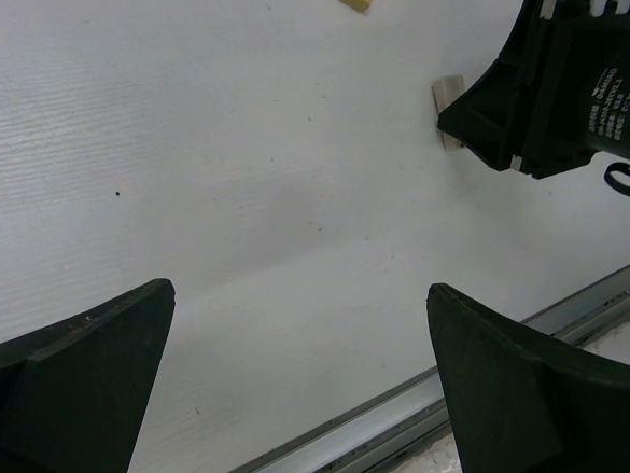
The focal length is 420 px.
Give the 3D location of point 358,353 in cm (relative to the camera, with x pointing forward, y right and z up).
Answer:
(28.2, 2.9, -7.9)

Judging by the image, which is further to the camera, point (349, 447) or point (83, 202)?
point (349, 447)

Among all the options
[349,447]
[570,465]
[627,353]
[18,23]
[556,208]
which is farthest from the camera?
[627,353]

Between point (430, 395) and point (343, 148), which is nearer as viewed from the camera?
point (343, 148)

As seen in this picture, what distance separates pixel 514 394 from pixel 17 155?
239 millimetres

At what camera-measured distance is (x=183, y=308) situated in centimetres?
23.8

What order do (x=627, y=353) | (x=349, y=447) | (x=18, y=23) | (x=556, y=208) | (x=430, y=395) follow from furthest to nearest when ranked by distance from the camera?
(x=627, y=353)
(x=556, y=208)
(x=430, y=395)
(x=349, y=447)
(x=18, y=23)

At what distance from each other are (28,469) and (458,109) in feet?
0.959

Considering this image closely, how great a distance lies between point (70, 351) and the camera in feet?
0.281

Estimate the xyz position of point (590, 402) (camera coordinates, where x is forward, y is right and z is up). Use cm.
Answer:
(6.3, 4.2, -2.5)

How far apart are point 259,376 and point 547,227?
27.8cm

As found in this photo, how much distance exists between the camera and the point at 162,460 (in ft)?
0.749

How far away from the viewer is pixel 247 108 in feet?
0.854

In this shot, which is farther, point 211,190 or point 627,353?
point 627,353

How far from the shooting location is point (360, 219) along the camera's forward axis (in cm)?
28.9

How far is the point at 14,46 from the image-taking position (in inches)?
8.34

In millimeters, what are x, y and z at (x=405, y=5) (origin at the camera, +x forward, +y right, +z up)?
(315, 68, 173)

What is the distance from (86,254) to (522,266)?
0.322 metres

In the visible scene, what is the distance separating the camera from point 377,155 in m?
0.297

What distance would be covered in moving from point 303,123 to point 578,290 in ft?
0.967

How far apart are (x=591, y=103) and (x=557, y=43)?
3.3 centimetres

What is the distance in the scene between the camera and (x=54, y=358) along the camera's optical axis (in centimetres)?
8.0

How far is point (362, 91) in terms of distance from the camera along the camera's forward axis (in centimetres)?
29.5
